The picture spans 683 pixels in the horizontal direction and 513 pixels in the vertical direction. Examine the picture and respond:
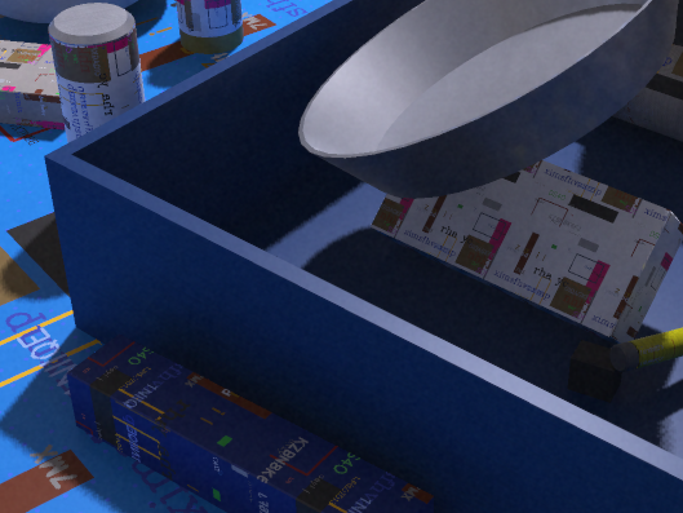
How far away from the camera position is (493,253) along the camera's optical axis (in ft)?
2.53

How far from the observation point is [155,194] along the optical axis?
31.09 inches

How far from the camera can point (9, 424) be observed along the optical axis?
2.391 ft

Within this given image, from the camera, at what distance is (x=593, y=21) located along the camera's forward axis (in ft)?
2.59

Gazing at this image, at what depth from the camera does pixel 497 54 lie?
32.57 inches

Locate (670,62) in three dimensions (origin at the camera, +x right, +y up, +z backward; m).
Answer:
(0.224, 0.132, -0.897)

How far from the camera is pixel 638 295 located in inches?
29.04

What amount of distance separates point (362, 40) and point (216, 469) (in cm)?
35.3

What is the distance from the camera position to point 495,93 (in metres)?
0.78

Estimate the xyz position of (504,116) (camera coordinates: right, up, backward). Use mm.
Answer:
(79, 68, -645)

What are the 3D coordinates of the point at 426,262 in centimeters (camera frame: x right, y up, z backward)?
(5.3, -0.4, -83.2)

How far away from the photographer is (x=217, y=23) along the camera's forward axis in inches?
41.44

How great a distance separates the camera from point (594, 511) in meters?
0.56

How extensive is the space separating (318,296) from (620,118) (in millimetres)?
406
